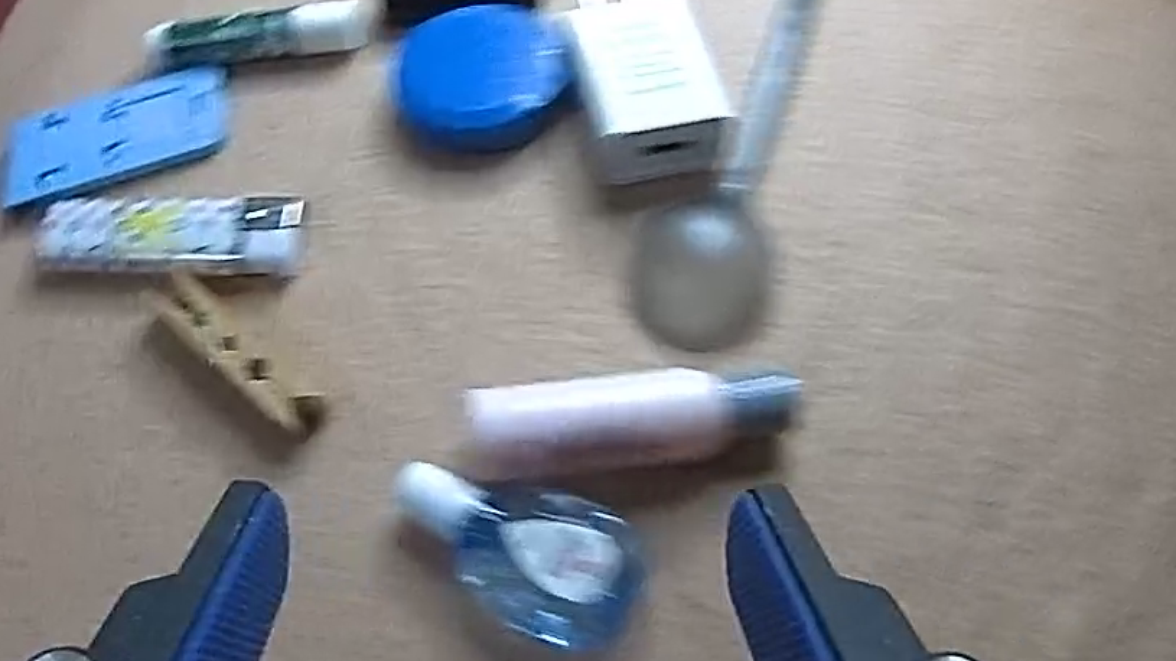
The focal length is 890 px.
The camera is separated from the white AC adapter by 22.5 centimetres.
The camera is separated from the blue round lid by 24.7 centimetres.
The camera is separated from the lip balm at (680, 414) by 18.7 centimetres.
